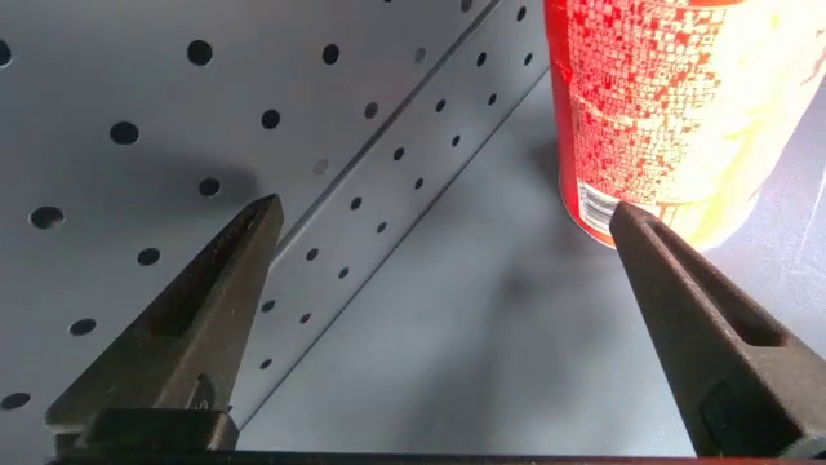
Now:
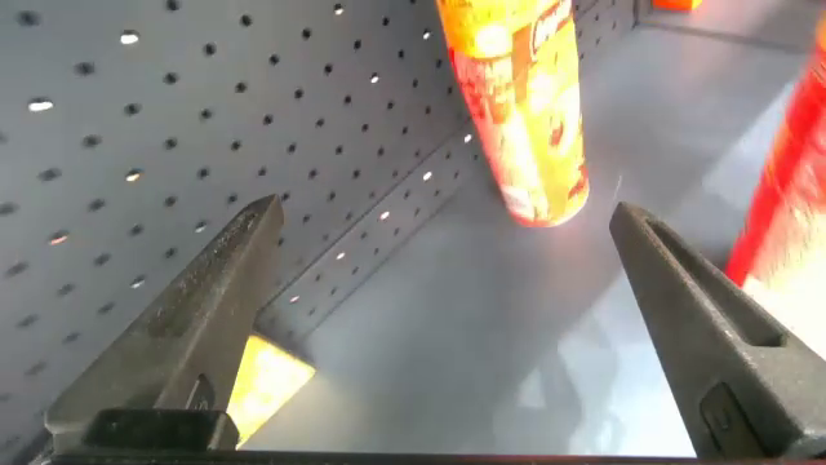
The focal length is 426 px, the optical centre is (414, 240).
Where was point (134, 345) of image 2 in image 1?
on the gripper
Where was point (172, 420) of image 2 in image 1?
on the gripper
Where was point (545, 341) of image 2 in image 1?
out of view
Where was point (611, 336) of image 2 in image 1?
out of view
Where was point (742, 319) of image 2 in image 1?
on the gripper
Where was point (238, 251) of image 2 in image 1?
on the gripper
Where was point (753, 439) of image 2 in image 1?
on the gripper
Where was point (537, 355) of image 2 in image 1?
out of view
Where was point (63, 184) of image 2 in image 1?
out of view
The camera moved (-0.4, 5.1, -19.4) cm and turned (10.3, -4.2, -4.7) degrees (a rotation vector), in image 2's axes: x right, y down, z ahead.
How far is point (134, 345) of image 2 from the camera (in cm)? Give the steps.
In image 1: it moves with the camera, so can't triangulate
Depth by eye ≈ 7.5 cm
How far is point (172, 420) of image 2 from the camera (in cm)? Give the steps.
In image 1: it moves with the camera, so can't triangulate
Depth by eye ≈ 6.3 cm
